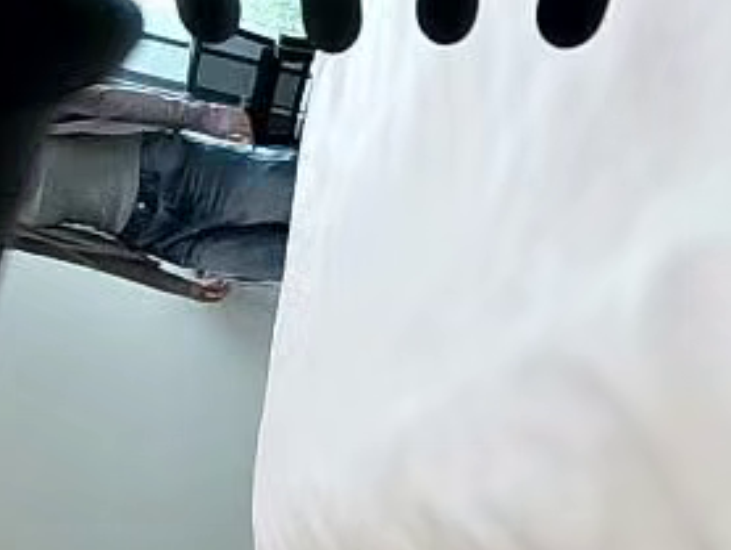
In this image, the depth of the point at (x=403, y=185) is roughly 556 mm.
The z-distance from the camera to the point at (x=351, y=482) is 564 mm.
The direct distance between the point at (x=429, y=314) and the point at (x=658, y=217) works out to 213 mm.
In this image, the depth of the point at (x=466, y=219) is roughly 432 mm.
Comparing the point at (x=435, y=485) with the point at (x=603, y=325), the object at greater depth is the point at (x=435, y=485).
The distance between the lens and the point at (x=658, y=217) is 264 mm.
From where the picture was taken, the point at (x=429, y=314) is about 466 mm away.
